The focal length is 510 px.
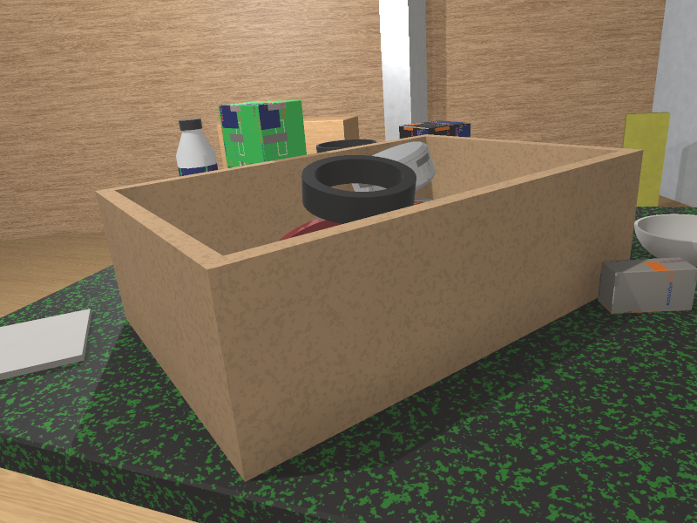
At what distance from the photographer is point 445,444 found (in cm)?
28.6

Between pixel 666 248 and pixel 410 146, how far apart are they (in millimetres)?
260

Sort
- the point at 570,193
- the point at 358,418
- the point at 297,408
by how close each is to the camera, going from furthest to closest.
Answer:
the point at 570,193 > the point at 358,418 > the point at 297,408

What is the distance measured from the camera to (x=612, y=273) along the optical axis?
406mm

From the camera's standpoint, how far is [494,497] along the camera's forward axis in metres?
0.249

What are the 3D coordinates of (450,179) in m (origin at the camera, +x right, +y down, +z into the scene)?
(0.119, -0.096, 0.598)

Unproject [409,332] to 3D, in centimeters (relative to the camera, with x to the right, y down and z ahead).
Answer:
(3.8, 4.4, 31.6)

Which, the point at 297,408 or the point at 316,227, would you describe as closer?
the point at 297,408

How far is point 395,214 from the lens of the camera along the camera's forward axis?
292mm

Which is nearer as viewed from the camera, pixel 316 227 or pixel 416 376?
pixel 416 376

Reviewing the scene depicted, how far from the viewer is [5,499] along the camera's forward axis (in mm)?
1371

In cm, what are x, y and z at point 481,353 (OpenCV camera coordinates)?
(9.4, 6.5, 36.5)

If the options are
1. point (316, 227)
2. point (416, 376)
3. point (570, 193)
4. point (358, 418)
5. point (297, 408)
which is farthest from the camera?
point (316, 227)

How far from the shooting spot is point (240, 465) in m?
0.269

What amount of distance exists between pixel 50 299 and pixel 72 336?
0.407 feet

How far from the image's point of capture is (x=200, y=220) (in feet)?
1.567

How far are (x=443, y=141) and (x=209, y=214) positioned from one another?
0.281 m

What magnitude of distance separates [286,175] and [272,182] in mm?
17

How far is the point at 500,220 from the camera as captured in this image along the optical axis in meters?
0.341

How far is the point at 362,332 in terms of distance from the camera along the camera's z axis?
11.54 inches

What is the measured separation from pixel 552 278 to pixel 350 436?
204 mm

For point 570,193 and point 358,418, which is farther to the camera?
point 570,193

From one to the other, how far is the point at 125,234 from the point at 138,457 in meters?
0.157
